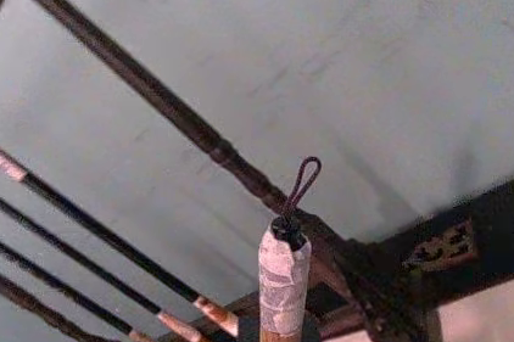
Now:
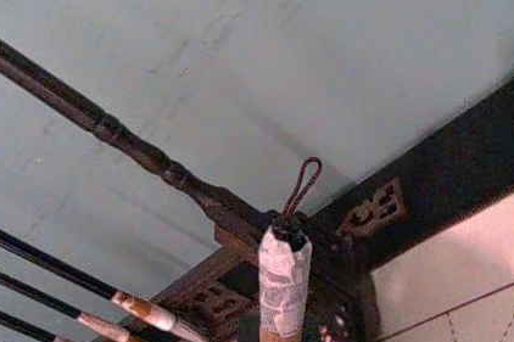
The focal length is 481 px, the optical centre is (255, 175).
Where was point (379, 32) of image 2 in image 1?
[471, 81]
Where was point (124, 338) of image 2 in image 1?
[196, 339]
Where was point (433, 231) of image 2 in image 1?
[504, 278]
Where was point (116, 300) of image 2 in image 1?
[198, 303]
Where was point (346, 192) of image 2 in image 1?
[414, 226]
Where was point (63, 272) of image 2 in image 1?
[156, 272]
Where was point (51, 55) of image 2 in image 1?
[159, 71]
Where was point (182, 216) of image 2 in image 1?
[252, 228]
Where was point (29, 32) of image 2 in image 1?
[144, 49]
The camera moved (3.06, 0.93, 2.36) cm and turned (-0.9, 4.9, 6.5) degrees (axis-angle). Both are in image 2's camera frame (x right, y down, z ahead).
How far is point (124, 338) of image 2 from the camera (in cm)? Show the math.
In image 1: (196, 339)
Lens distortion: small
Corrected for the turn = (196, 339) rotated by (0.9, -4.9, -6.5) degrees = (173, 341)
Shift in x = 173 - 124 = 49 px
Pixels from centre = 173 - 255 = -82 px
Depth = (focal length · move right - pixels from centre · move ahead) / shift = (481 · 3.06 - (-82) · 2.36) / 49 = (1471.86 - (-193.52)) / 49 = 1665.38 / 49 = 34.0 cm
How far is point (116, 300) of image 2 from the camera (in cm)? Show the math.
In image 1: (198, 303)
Lens distortion: small
Corrected for the turn = (198, 303) rotated by (0.9, -4.9, -6.5) degrees = (171, 305)
Shift in x = 171 - 116 = 55 px
Pixels from centre = 171 - 255 = -84 px
Depth = (focal length · move right - pixels from centre · move ahead) / shift = (481 · 3.06 - (-84) · 2.36) / 55 = (1471.86 - (-198.24)) / 55 = 1670.1 / 55 = 30.4 cm
